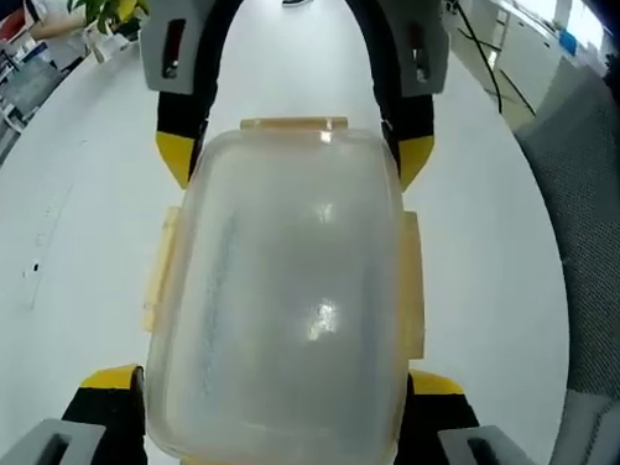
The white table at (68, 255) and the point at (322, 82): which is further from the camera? point at (322, 82)
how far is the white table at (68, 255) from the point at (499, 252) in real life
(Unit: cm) 41
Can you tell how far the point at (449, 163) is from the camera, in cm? 21
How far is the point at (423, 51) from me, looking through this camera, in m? 0.08
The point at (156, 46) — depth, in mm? 66
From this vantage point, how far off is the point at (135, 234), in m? 0.19
